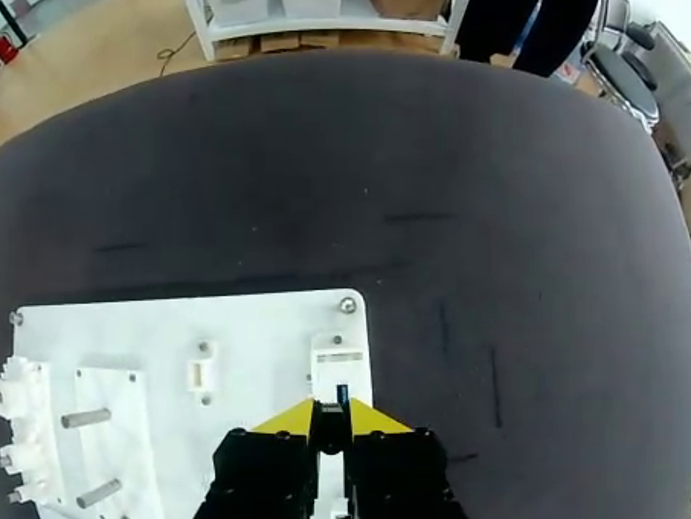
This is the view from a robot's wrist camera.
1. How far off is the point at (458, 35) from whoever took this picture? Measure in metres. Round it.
1.09
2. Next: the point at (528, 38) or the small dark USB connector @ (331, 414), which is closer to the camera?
small dark USB connector @ (331, 414)
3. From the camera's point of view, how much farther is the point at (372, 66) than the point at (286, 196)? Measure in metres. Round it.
0.04
